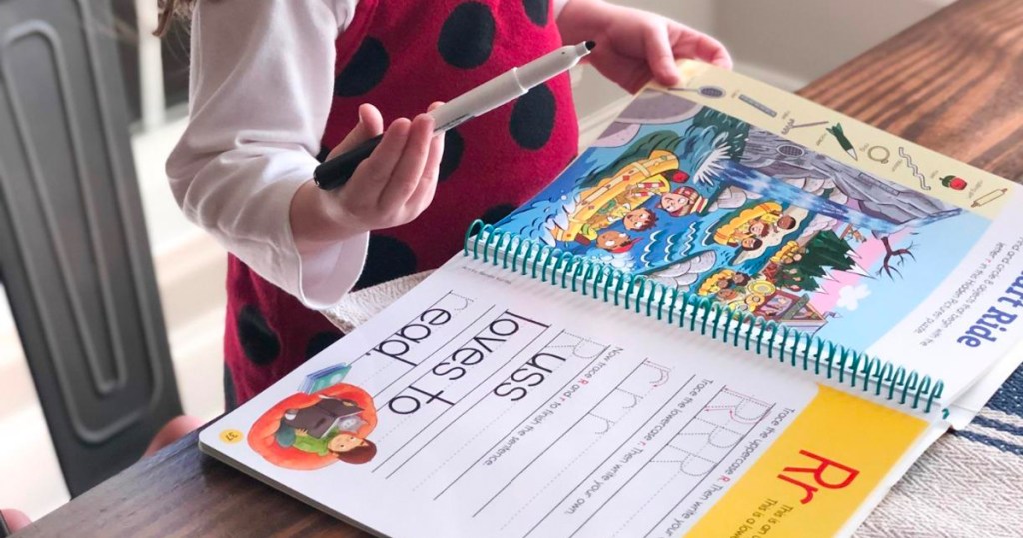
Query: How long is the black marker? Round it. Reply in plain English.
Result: I'd put the black marker at 13 cm.
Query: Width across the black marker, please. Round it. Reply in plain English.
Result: About 1 cm, judging by the image.
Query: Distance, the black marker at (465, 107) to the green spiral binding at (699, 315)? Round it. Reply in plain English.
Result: I'd say 13 cm.
